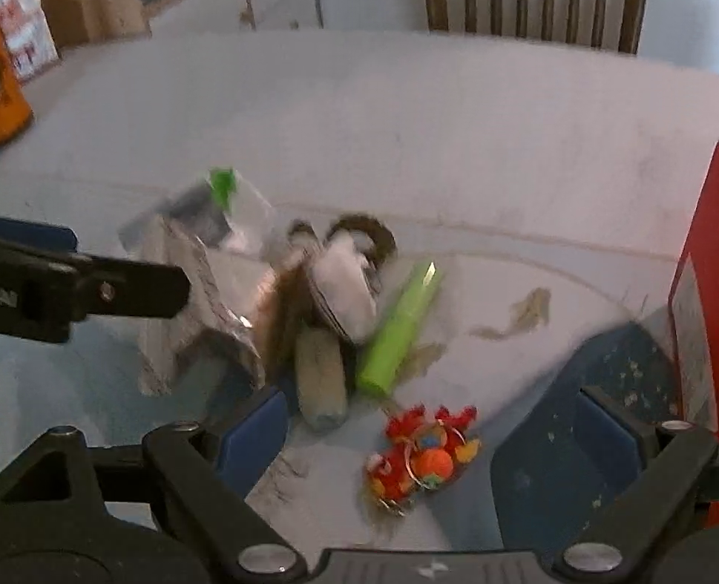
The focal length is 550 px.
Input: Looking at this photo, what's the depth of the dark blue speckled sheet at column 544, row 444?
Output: 237 mm
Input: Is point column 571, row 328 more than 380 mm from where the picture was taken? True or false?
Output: false
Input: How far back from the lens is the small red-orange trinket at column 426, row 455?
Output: 229 mm
